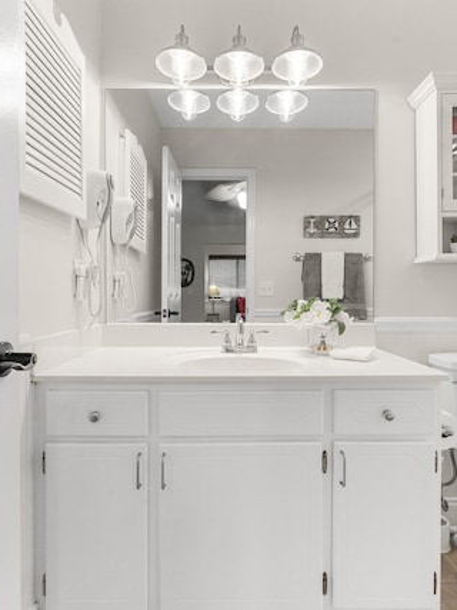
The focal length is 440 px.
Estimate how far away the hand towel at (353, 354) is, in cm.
168.9
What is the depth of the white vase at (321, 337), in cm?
186.9
